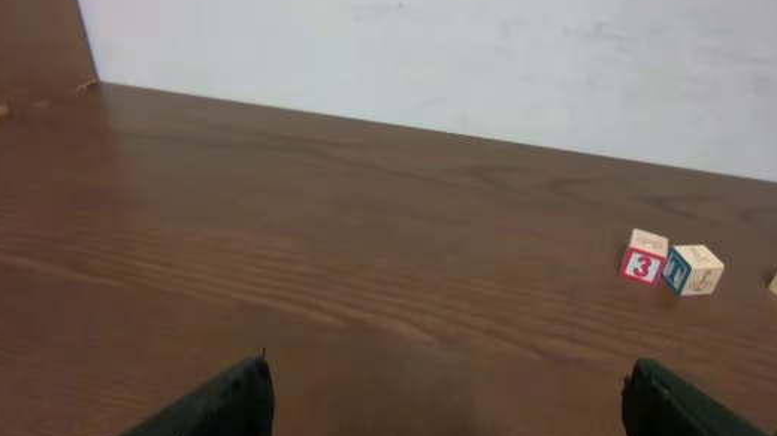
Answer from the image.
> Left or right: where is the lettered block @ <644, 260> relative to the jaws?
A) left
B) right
B
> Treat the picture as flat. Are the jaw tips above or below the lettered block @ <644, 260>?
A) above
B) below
B
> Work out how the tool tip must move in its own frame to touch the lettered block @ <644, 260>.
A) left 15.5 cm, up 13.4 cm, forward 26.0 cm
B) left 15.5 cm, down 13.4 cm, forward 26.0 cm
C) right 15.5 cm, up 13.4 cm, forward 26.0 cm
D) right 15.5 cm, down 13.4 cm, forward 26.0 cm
D
